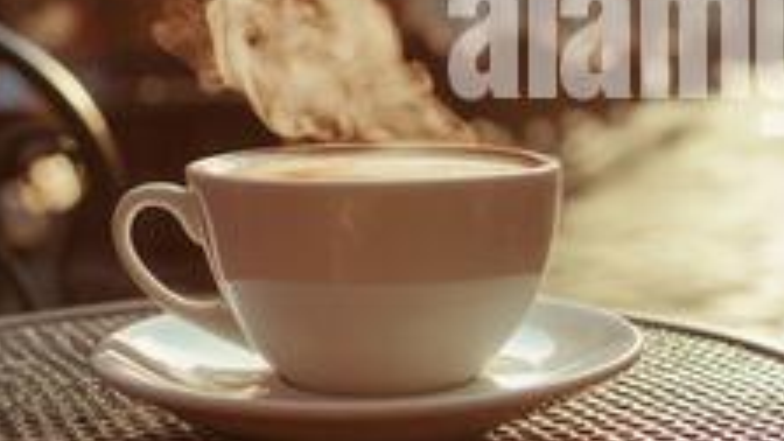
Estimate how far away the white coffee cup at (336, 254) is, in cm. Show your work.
Edges: (111, 234), (556, 234)
Real size ≈ 25.1 cm
Size in pixels = 556 − 111 = 445 px
Focal length ≈ 1790 px
Distance from the camera = focal length × real size ÷ size in pixels = 1790 × 25.1 ÷ 445 = 101.0 cm
